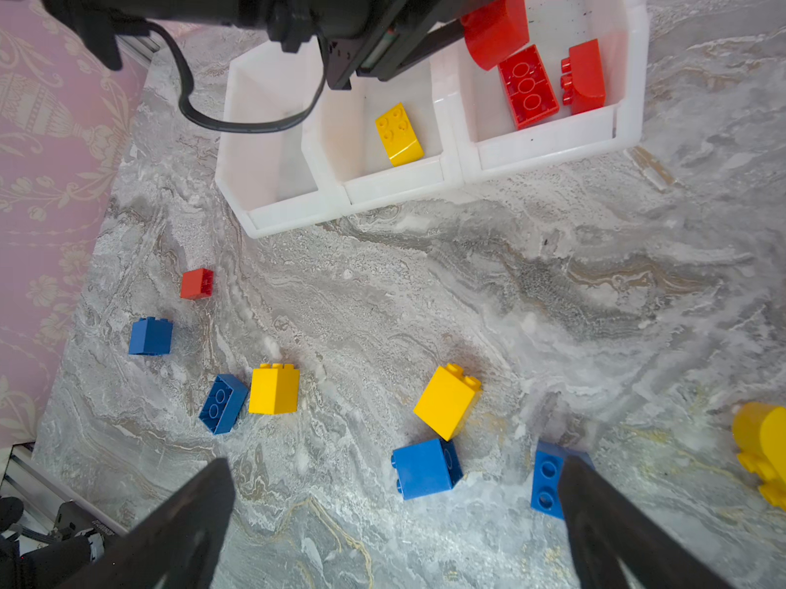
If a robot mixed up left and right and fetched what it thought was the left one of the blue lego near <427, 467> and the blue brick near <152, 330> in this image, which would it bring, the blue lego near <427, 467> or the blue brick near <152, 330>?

The blue lego.

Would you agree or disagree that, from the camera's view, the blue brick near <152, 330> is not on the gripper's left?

Disagree.

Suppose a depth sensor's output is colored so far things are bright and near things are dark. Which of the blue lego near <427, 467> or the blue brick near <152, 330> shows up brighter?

The blue brick.

